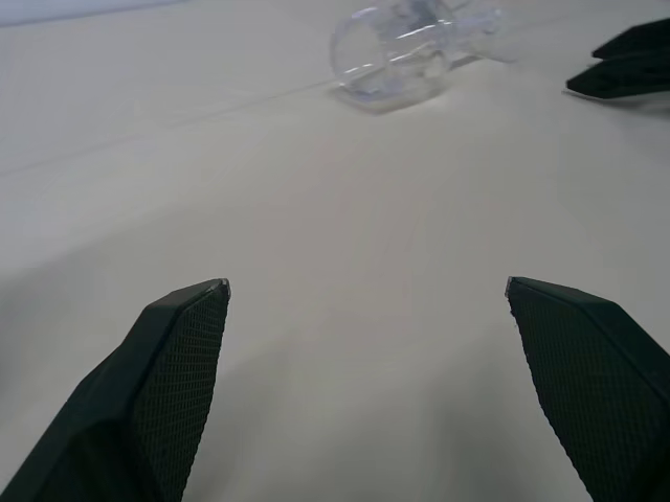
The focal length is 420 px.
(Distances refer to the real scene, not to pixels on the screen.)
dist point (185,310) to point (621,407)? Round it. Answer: roughly 3 inches
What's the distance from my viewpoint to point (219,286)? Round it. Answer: roughly 4 inches
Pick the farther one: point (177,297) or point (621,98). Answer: point (621,98)
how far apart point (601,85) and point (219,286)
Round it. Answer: roughly 13 inches
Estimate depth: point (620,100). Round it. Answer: roughly 12 inches
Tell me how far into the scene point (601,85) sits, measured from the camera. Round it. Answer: roughly 12 inches
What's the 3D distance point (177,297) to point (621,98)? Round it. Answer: roughly 14 inches
